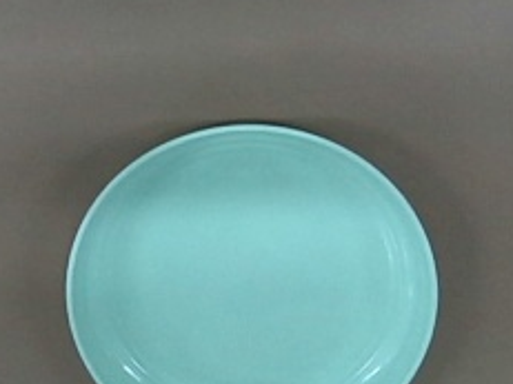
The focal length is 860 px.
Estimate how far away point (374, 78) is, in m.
0.450
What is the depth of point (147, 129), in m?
0.461
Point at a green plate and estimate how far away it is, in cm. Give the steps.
Position in the image: (254, 291)
Edges: (91, 211), (415, 373)
Apparent size = sqrt((415 - 91)^2 + (373 - 211)^2) = 362 px
Physical size ≈ 19.6 cm
Depth = focal length * physical size / apparent size = 860 * 19.6 / 362 = 46.6 cm
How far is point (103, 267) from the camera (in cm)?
46.7
